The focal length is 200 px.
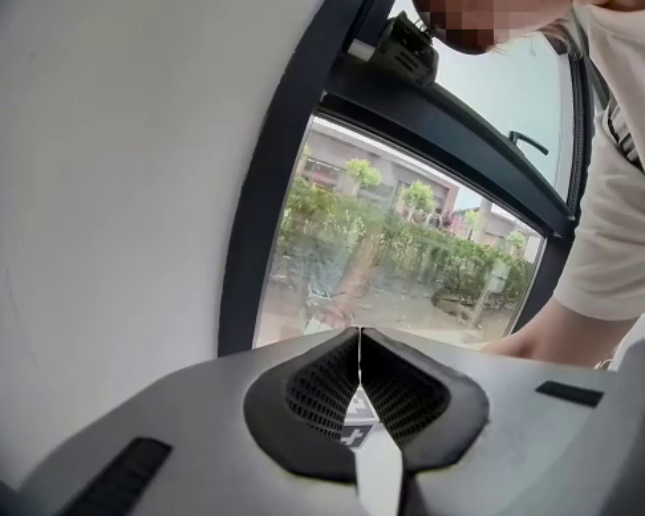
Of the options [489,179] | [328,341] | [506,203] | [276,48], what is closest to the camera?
[328,341]

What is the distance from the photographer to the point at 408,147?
30.1 cm

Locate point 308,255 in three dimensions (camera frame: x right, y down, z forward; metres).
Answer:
(-0.026, -0.005, 0.379)

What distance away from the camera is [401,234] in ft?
1.298

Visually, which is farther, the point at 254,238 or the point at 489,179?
the point at 489,179

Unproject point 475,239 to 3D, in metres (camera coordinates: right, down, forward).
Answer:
(0.394, -0.037, 0.425)

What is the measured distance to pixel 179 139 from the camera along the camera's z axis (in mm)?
160

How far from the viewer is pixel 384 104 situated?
0.217m

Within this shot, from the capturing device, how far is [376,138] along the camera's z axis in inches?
12.06

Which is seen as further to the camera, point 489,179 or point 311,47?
point 489,179

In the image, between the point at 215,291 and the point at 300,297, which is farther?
the point at 300,297

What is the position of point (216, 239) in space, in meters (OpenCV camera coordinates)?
(-0.109, -0.017, 0.201)

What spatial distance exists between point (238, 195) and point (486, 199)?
53.7 cm

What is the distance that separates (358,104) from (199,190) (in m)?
0.221

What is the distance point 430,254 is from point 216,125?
1.498ft

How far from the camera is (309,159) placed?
315 millimetres

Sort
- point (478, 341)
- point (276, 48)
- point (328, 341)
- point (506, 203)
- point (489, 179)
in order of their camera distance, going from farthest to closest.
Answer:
point (478, 341) → point (506, 203) → point (489, 179) → point (276, 48) → point (328, 341)

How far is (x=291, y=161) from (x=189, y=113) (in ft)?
0.381

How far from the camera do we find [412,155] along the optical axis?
326 mm

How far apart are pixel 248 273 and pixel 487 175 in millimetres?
428

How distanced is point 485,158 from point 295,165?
346 mm

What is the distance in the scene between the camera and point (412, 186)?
1.180ft

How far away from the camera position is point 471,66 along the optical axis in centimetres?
24.4
